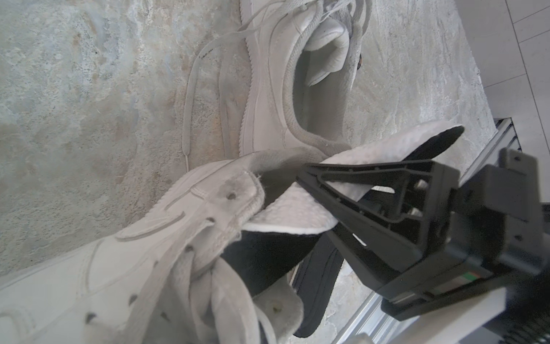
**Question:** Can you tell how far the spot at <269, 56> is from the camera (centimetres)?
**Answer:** 21.8 cm

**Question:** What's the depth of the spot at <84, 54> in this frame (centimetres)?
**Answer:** 20.2 cm

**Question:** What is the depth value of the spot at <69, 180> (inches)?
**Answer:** 7.5 in

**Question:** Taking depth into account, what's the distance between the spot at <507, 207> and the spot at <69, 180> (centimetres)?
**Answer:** 28.9 cm

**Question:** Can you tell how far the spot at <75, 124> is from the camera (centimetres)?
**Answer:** 19.7 cm

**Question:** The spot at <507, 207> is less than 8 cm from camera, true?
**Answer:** no

